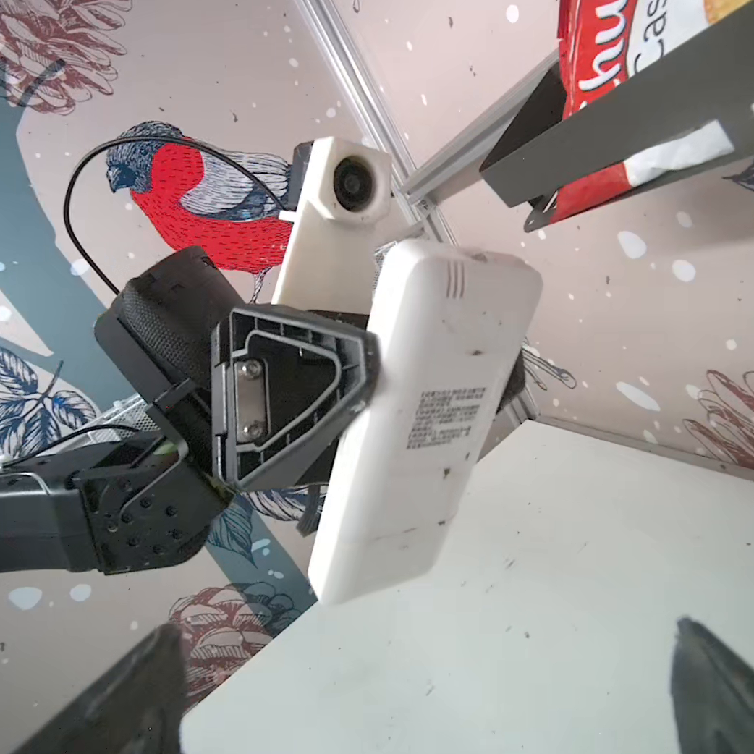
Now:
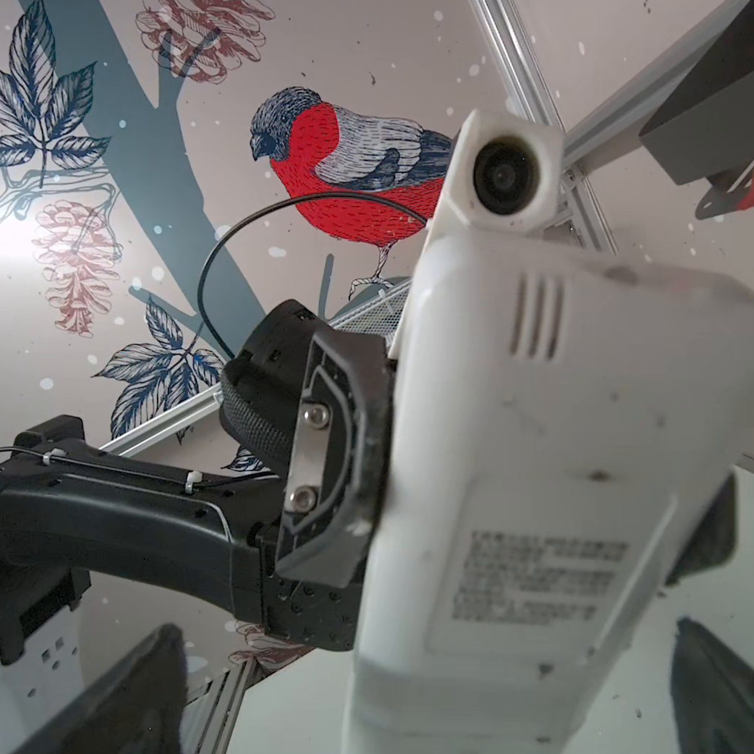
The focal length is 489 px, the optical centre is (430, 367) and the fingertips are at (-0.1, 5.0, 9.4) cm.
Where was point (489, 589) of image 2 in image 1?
[425, 426]
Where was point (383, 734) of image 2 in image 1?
[361, 544]
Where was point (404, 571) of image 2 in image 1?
[386, 425]
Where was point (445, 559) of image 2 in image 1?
[408, 412]
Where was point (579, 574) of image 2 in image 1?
[465, 409]
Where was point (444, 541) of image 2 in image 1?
[409, 401]
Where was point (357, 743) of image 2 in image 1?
[342, 560]
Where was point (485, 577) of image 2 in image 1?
[425, 419]
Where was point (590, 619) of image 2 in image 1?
[468, 435]
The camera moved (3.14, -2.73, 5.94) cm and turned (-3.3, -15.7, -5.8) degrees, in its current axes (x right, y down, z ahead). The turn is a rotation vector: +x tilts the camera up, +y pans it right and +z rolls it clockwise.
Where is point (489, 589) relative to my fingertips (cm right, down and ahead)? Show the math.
Match in image 1: (425, 426)
Lens distortion: small
Without the rotation = (425, 426) rotated by (3.3, 15.7, 5.8) degrees = (557, 405)
Shift in y = 405 - 589 = -184 px
Pixels from centre = 405 - 367 = 38 px
Depth = (focal length * move down - pixels from centre * move ahead) / shift = (489 * (-2.73) - 38 * 5.94) / (-184) = (-1334.97 - 225.72) / (-184) = -1560.69 / (-184) = 8.5 cm
Right of the camera ≈ 1.0 cm
Down from the camera ≈ 3.6 cm
Offset = (right, down, depth) - fingertips = (1.0, 3.6, 8.5) - (-0.1, 5.0, 9.4) = (1.1, -1.4, -0.9) cm
Between the fingers? maybe
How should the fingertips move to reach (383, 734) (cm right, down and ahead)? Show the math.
Match in image 1: (361, 544)
Lens distortion: small
Without the rotation = (361, 544) rotated by (3.3, 15.7, 5.8) degrees = (480, 511)
Shift in y = 511 - 734 = -223 px
Pixels from centre = 511 - 367 = 144 px
Depth = (focal length * move down - pixels from centre * move ahead) / shift = (489 * (-2.73) - 144 * 5.94) / (-223) = (-1334.97 - 855.36) / (-223) = -2190.33 / (-223) = 9.8 cm
Right of the camera ≈ -1.0 cm
Down from the camera ≈ 6.9 cm
Offset = (right, down, depth) - fingertips = (-1.0, 6.9, 9.8) - (-0.1, 5.0, 9.4) = (-0.9, 1.9, 0.4) cm
Between the fingers? no
